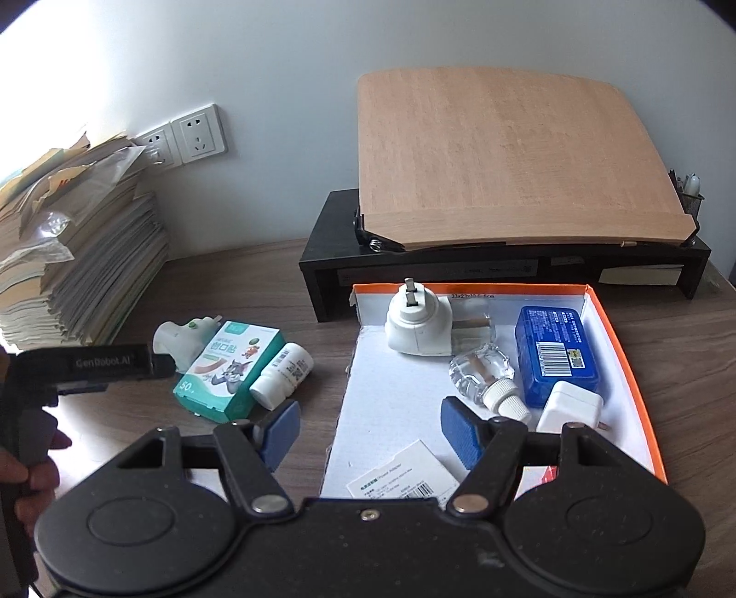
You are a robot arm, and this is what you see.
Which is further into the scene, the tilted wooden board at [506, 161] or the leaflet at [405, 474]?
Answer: The tilted wooden board.
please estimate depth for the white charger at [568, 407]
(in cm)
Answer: About 19.4 centimetres.
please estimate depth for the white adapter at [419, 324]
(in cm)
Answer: About 26.3 centimetres.
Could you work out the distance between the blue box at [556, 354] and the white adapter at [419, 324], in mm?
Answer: About 112 millimetres.
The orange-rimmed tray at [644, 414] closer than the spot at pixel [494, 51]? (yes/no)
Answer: Yes.
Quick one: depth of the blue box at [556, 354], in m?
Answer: About 0.238 metres.
